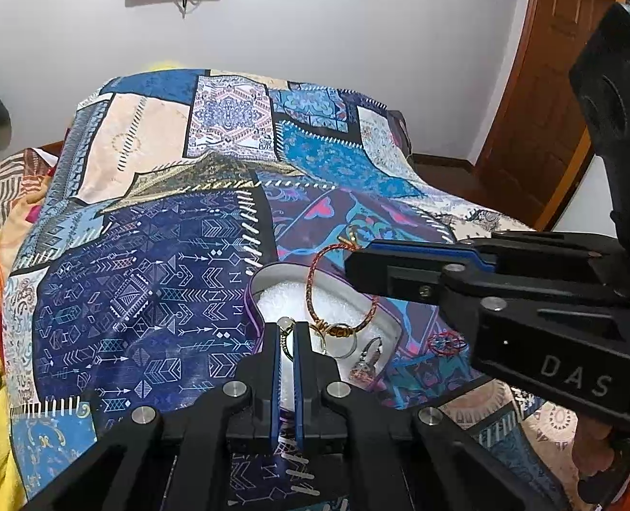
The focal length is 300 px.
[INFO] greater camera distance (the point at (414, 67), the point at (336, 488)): point at (414, 67)
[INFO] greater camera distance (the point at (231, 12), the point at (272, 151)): point at (231, 12)
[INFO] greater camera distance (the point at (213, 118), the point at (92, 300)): point at (213, 118)
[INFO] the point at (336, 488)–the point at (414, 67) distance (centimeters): 182.3
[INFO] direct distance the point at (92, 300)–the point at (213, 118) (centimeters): 47.4
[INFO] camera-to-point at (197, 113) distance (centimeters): 51.5
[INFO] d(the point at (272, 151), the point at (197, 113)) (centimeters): 18.5
